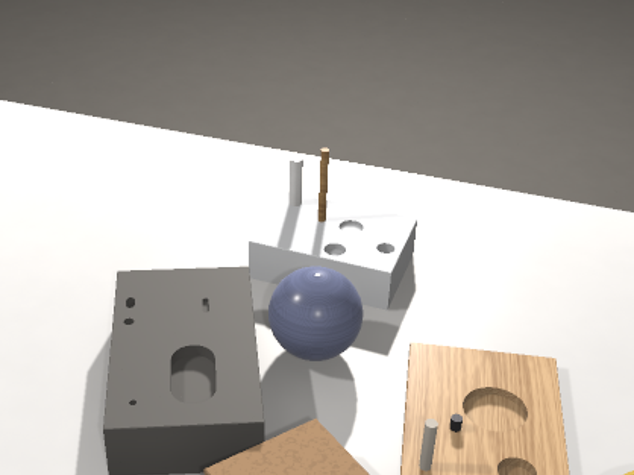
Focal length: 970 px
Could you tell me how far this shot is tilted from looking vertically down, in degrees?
56

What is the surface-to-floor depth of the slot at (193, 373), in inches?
0.4

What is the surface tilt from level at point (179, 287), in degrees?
0

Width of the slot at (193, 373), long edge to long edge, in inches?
1.2

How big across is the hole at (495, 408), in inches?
1.8

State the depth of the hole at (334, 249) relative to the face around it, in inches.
0.2

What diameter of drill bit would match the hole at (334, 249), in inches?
0.7

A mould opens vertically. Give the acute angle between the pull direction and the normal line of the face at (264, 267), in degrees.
90

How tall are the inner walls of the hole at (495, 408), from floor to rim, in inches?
0.3

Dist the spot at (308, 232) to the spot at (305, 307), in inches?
5.4

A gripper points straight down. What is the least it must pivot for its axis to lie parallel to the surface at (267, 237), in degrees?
88

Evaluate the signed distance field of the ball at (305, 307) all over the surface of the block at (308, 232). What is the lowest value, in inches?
1.4

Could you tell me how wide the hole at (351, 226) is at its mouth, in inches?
0.8

